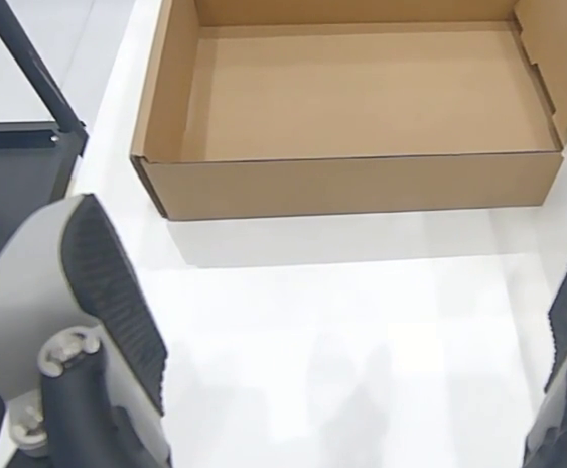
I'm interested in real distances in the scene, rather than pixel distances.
* **the spot at pixel (144, 243) to the spot at pixel (18, 295) straight line:** 24cm
* **the spot at pixel (112, 251) to the spot at pixel (43, 200) straight line:** 48cm
* **the spot at pixel (364, 252) to the spot at pixel (426, 213) straight line:** 5cm
* **additional distance the spot at pixel (144, 243) beyond the spot at pixel (18, 295):** 23cm
